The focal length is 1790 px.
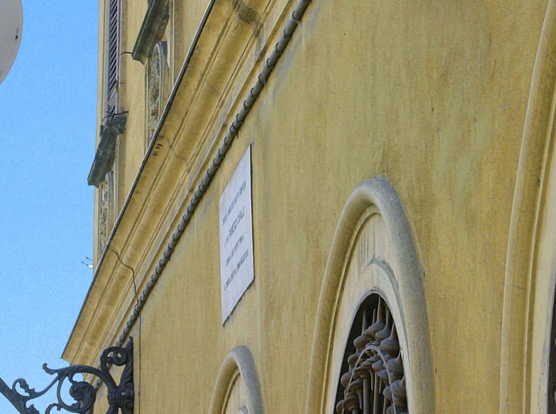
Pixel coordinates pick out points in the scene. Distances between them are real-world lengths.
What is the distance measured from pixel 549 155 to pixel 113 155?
10781 millimetres

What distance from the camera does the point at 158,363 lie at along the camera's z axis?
1116 centimetres

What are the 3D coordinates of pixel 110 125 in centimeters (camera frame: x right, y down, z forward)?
(-132, -64, 1423)

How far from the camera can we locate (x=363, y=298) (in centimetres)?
583

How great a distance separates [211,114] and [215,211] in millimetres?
491

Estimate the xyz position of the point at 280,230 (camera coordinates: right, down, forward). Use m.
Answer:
(0.01, 0.10, 7.32)

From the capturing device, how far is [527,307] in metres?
4.20

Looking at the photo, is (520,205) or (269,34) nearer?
(520,205)

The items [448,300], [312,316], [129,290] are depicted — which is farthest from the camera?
[129,290]

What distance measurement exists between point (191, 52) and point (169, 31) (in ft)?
7.91

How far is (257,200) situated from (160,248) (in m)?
3.24

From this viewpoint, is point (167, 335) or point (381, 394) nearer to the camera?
point (381, 394)

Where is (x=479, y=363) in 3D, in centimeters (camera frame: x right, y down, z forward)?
(51, 39, 453)

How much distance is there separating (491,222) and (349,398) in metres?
1.67

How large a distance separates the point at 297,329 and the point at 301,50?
108cm

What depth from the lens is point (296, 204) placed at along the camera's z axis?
22.9 ft

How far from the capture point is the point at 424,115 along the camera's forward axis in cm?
516

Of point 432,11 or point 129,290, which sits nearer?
point 432,11

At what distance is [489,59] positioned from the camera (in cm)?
454

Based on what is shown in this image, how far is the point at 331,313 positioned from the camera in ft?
20.5

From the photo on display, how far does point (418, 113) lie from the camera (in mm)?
5219

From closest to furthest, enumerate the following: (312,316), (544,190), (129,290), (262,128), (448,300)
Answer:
(544,190)
(448,300)
(312,316)
(262,128)
(129,290)

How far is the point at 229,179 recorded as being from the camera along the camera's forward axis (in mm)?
8624
